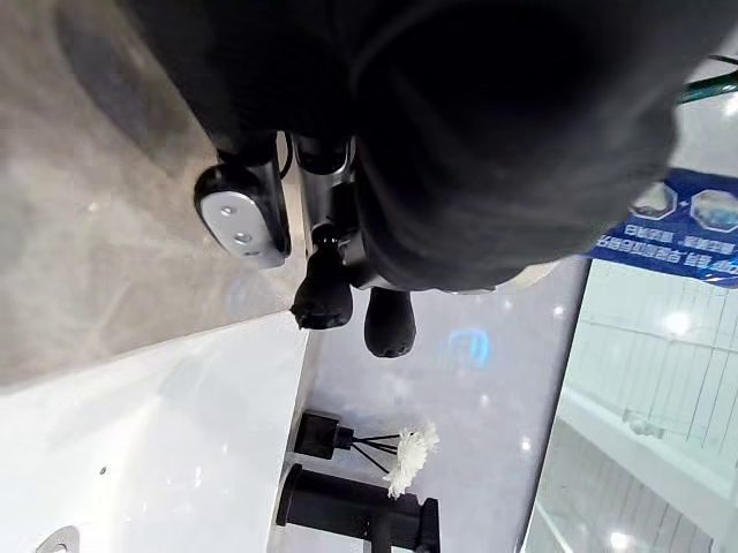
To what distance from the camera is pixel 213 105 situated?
0.222 feet

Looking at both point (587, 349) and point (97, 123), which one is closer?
point (97, 123)

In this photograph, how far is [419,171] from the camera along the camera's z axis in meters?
0.052

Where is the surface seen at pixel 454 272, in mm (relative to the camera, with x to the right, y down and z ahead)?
(15, -4, 70)

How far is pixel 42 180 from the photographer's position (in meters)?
0.060

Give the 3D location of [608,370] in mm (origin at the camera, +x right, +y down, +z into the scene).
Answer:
(253, 88, 386)

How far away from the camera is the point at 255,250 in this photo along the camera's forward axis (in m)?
0.113

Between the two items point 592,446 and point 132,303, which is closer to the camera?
point 132,303

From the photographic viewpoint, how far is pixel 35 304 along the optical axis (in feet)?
0.210

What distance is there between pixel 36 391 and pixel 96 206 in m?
0.126

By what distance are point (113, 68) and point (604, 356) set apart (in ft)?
1.487

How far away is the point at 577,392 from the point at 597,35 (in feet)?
1.401

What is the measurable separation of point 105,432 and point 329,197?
0.700 feet

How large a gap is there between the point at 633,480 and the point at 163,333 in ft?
1.607

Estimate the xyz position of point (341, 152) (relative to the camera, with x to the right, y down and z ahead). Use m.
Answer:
(-0.010, -0.037, 0.093)

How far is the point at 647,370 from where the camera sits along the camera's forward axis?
385mm

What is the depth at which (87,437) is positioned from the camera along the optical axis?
0.630ft

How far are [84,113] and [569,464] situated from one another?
47.7cm

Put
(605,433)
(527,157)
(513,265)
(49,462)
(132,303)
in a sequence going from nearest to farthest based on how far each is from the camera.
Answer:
1. (527,157)
2. (513,265)
3. (132,303)
4. (49,462)
5. (605,433)

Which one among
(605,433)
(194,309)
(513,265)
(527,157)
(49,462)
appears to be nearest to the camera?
(527,157)

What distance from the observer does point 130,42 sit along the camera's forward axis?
0.222ft

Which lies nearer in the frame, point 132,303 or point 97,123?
point 97,123

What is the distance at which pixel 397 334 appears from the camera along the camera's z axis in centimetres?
12.1
